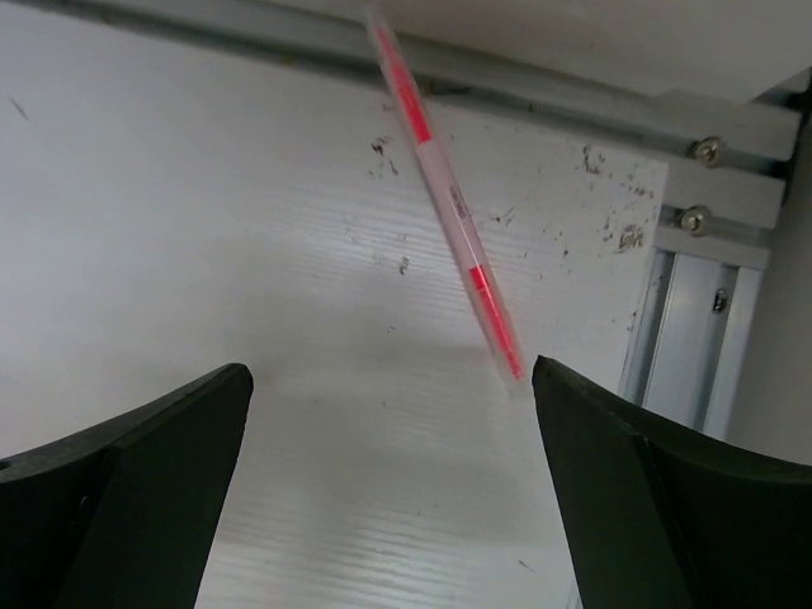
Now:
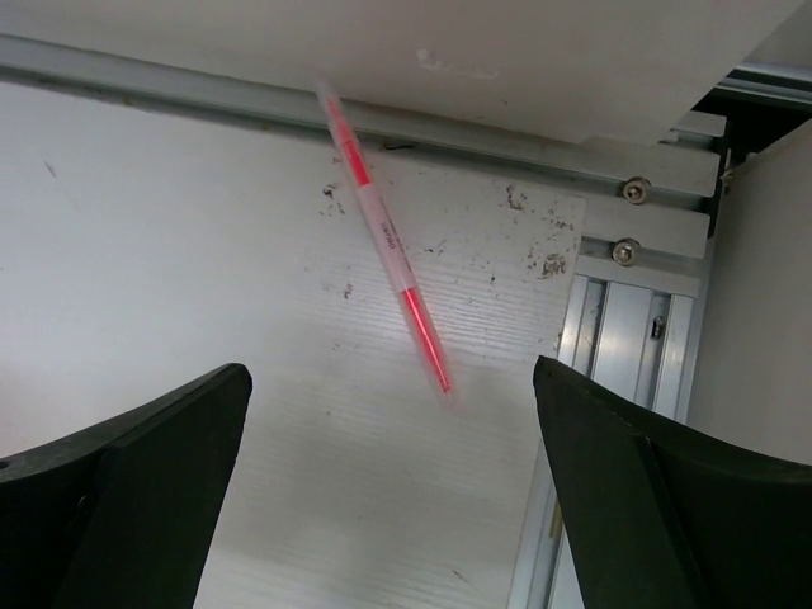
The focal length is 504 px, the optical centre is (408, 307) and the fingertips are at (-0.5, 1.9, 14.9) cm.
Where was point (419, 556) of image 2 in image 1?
[481, 547]
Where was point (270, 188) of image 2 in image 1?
[308, 140]
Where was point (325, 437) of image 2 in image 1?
[379, 427]
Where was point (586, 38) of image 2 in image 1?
out of view
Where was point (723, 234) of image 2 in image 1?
[796, 202]
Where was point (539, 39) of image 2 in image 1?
out of view
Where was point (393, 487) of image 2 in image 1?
[456, 479]
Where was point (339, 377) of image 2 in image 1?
[395, 363]
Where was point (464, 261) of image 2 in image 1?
[535, 233]
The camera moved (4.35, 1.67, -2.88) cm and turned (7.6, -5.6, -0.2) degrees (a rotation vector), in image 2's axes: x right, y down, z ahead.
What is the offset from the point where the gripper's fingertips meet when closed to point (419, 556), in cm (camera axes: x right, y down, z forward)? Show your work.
Match in image 1: (481, 547)
Lens distortion: small
With the camera's turn undone = (481, 547) rotated by (-7.6, 5.6, 0.2) degrees = (539, 642)
Shift in x = 539 - 419 = 120 px
Pixels from centre = 539 - 408 = 131 px
Depth = (focal length · move right - pixels from centre · move ahead) / shift = (504 · 4.35 - 131 · (-2.88)) / 120 = (2192.4 - (-377.28)) / 120 = 2569.68 / 120 = 21.4 cm
Right of the camera = (x - centre x) · depth / focal length = (419 - 408) · 21.4 / 504 = 0.5 cm
Down from the camera = (y - centre y) · depth / focal length = (556 - 307) · 21.4 / 504 = 10.6 cm
From the fingertips = (right, down, depth) - fingertips = (0.5, 10.6, 21.4) - (-0.5, 1.9, 14.9) = (1.0, 8.7, 6.5) cm
If I closed now, would that point be between the fingertips? no
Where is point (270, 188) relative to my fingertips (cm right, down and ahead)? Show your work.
Match in image 1: (308, 140)
Lens distortion: small
With the camera's turn undone = (308, 140) rotated by (-7.6, 5.6, 0.2) degrees = (361, 213)
Shift in x = 361 - 270 = 91 px
Pixels from centre = 361 - 408 = -47 px
Depth = (focal length · move right - pixels from centre · move ahead) / shift = (504 · 4.35 - (-47) · (-2.88)) / 91 = (2192.4 - 135.36) / 91 = 2057.04 / 91 = 22.6 cm
Right of the camera = (x - centre x) · depth / focal length = (270 - 408) · 22.6 / 504 = -6.2 cm
Down from the camera = (y - centre y) · depth / focal length = (188 - 307) · 22.6 / 504 = -5.3 cm
From the fingertips = (right, down, depth) - fingertips = (-6.2, -5.3, 22.6) - (-0.5, 1.9, 14.9) = (-5.7, -7.2, 7.7) cm
If I closed now, would that point be between the fingertips? no
